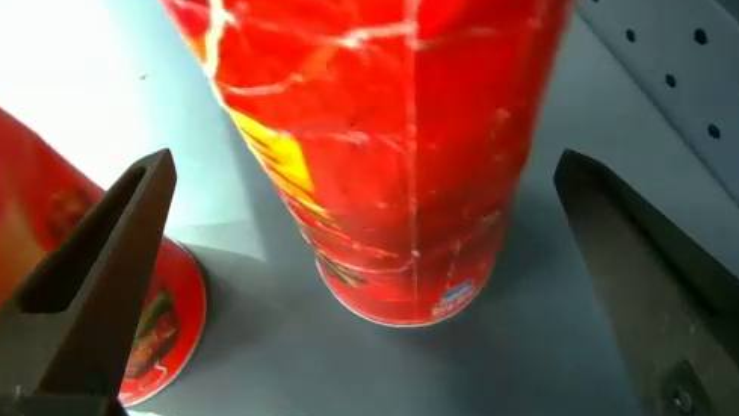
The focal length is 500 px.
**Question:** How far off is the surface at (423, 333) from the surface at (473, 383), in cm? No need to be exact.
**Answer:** I get 2 cm.

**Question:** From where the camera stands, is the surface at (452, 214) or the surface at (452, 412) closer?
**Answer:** The surface at (452, 214) is closer.

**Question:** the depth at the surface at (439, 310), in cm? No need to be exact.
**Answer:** Its depth is about 16 cm.

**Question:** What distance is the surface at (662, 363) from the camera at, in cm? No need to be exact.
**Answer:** It's 9 cm away.

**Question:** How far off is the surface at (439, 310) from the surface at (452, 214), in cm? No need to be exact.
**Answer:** roughly 9 cm

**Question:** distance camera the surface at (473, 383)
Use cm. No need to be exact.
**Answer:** The camera is 18 cm from the surface at (473, 383).

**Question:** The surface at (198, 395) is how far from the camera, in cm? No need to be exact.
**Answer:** 18 cm.

